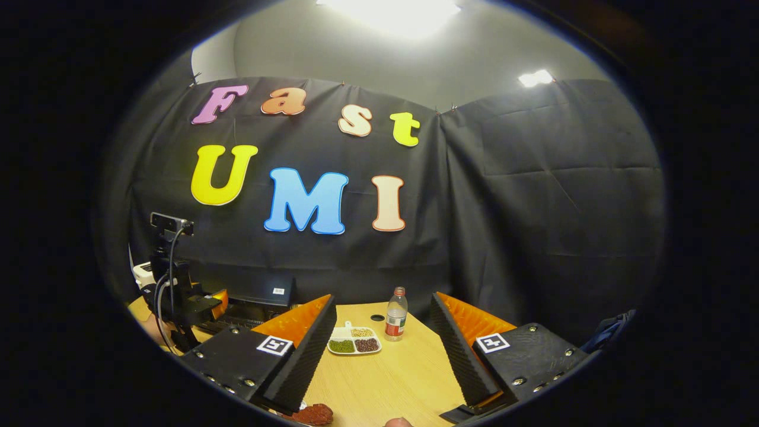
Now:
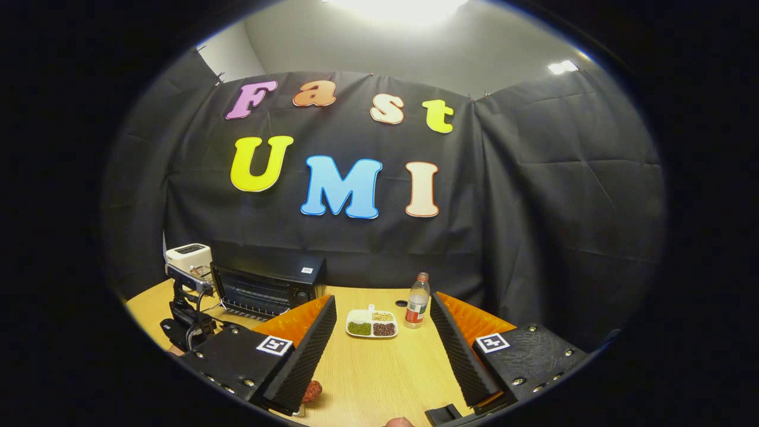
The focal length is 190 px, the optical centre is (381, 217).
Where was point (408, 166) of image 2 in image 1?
[374, 180]
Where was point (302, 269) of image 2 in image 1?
[273, 290]
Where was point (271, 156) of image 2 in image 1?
[234, 167]
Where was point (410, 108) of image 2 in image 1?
[378, 120]
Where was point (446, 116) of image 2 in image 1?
[412, 129]
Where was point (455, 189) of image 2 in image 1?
[421, 202]
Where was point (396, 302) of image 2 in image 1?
[371, 317]
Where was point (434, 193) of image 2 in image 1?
[400, 207]
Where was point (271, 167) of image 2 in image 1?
[233, 179]
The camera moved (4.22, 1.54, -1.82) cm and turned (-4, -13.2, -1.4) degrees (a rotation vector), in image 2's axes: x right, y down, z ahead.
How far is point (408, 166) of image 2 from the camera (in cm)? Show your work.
In image 1: (374, 180)
Lens distortion: too large to triangulate
Depth: about 84.8 cm
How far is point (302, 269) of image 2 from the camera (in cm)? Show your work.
In image 1: (273, 290)
Lens distortion: too large to triangulate
Depth: about 50.2 cm
